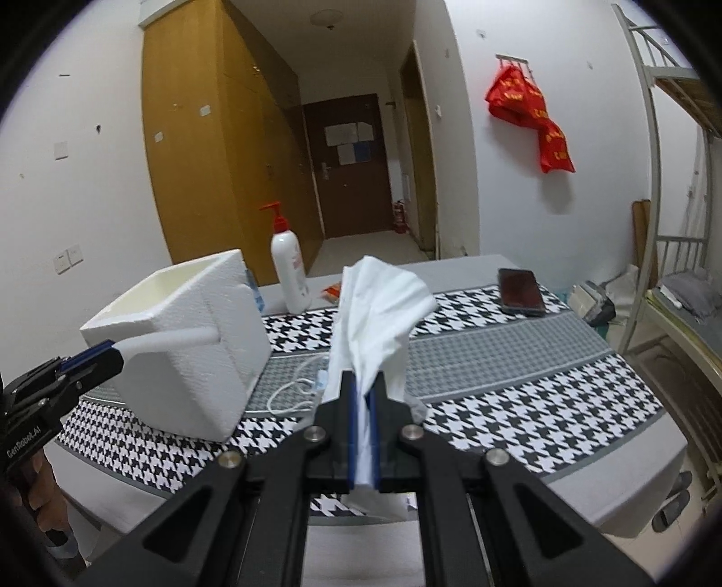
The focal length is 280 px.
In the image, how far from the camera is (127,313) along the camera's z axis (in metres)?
0.27

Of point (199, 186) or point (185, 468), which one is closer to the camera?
point (185, 468)

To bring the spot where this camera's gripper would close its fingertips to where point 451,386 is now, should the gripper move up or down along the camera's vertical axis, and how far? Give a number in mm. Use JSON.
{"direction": "down", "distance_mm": 52}

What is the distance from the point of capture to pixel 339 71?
2791mm

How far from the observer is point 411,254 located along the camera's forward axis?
2909 millimetres

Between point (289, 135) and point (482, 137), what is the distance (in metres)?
2.16

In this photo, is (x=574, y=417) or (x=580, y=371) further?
(x=580, y=371)

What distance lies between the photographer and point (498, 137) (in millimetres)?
1063

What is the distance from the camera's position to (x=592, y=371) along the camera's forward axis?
0.25 m

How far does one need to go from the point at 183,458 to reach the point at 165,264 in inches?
64.73

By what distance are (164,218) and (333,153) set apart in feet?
8.94

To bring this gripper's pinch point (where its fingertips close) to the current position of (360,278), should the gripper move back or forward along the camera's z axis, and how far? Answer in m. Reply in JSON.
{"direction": "forward", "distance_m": 0.027}

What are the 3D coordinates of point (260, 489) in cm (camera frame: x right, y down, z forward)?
(-2.8, 5.0, 6.0)

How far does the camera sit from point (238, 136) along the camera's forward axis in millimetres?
1315

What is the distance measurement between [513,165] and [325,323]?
1313 mm

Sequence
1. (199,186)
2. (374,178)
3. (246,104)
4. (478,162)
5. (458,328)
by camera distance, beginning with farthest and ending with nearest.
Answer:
1. (374,178)
2. (246,104)
3. (199,186)
4. (478,162)
5. (458,328)

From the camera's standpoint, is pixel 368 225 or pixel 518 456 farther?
pixel 368 225

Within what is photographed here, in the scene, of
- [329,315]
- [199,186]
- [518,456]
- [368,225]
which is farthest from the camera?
[368,225]

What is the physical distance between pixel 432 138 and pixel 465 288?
70.40 inches

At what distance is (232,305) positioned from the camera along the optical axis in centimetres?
29.9

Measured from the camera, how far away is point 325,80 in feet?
9.38

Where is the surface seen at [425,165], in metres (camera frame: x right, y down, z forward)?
(0.639, -1.418, 2.465)

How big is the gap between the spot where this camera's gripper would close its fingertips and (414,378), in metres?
0.20

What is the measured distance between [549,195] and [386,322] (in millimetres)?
1598

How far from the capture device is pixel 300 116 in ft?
9.64

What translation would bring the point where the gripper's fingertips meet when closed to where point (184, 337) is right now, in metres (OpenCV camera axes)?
(-0.127, -0.015, 0.039)

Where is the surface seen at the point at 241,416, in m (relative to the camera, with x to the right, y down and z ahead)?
(-0.143, 0.130, 0.290)
